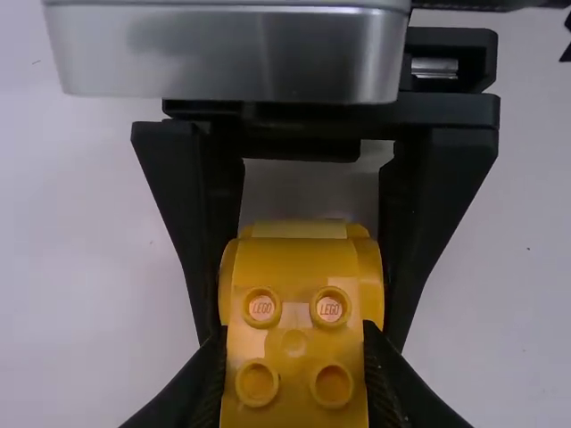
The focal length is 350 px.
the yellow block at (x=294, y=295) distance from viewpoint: 83 mm
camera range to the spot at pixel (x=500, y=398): 120 mm
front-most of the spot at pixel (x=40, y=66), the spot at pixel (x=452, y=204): the spot at pixel (x=452, y=204)
